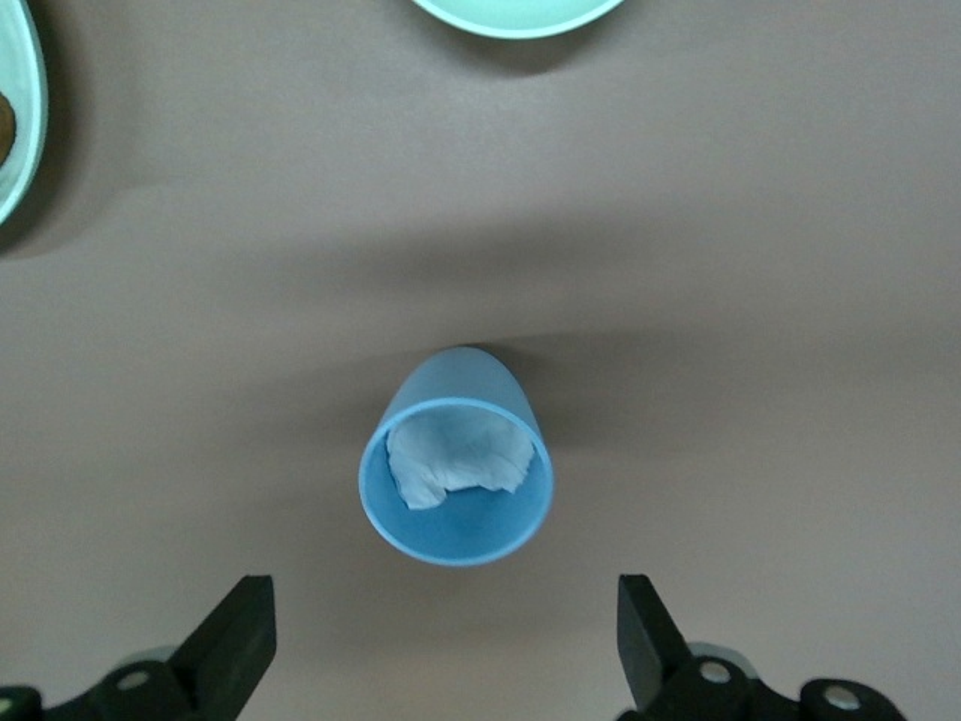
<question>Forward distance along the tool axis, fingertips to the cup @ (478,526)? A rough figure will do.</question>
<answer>about 11 centimeters</answer>
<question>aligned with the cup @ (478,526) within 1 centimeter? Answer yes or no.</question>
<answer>no</answer>
